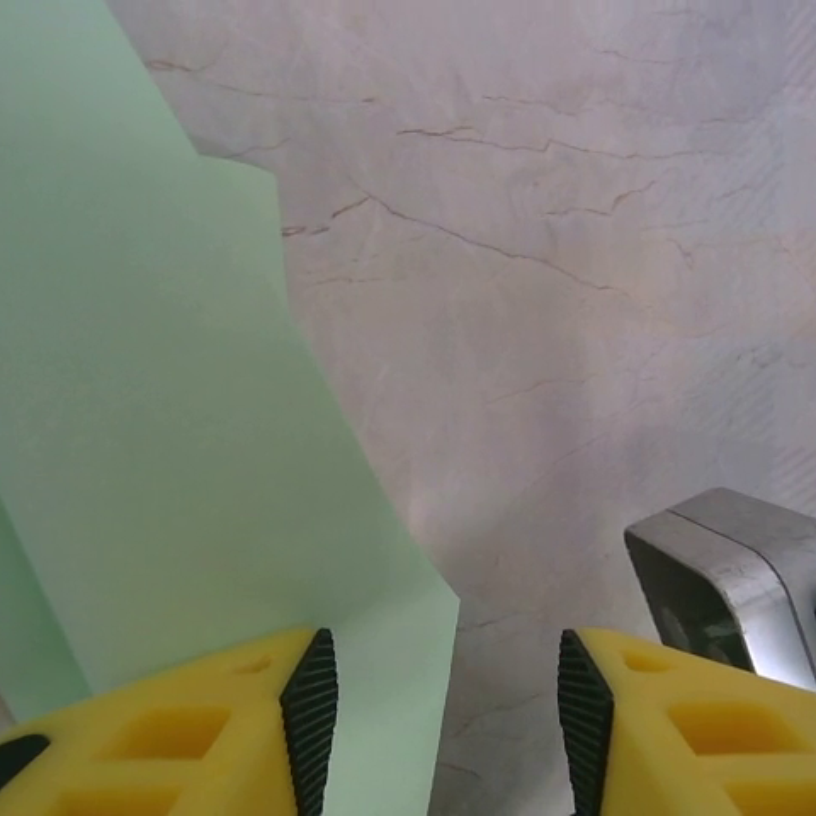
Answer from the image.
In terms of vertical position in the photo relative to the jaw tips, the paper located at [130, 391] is further up.
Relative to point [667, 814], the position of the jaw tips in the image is higher.
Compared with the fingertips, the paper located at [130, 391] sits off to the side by 4.5 centimeters to the left.
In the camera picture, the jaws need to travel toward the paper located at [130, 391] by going up.
